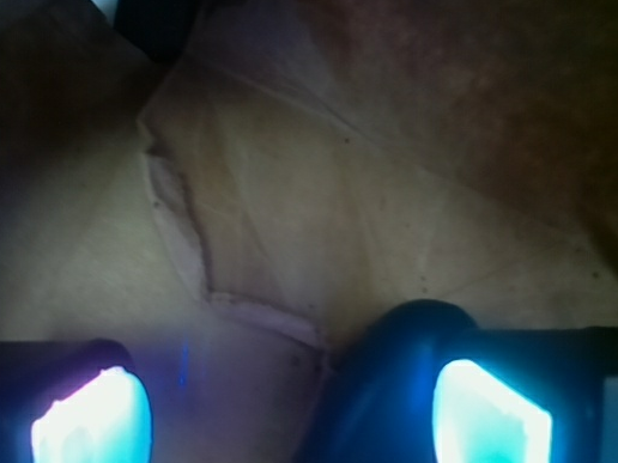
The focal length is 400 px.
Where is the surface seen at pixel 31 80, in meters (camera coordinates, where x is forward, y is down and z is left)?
(0.076, -0.032, 0.059)

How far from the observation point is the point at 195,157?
0.084 meters

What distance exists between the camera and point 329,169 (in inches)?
3.85

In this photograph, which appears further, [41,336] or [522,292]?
[522,292]

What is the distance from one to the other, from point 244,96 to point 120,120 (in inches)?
1.16

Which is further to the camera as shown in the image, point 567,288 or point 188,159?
point 567,288

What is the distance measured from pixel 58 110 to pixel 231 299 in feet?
0.186

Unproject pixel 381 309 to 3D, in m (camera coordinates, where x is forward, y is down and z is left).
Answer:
(0.096, 0.019, -0.017)

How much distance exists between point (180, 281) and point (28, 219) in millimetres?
36

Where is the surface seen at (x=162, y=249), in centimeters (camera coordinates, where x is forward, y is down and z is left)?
(8.8, 0.4, 3.3)

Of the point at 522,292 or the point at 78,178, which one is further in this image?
the point at 522,292

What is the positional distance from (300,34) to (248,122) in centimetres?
2.3

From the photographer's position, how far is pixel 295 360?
90 mm

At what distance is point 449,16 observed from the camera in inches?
3.34

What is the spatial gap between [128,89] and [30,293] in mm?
51

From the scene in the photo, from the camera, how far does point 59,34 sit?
3.06 inches

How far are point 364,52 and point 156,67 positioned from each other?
4.9cm

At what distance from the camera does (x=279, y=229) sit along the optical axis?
9.0 cm

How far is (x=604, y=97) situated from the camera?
0.085m

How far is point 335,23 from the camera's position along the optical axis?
8.8cm

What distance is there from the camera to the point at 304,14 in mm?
86
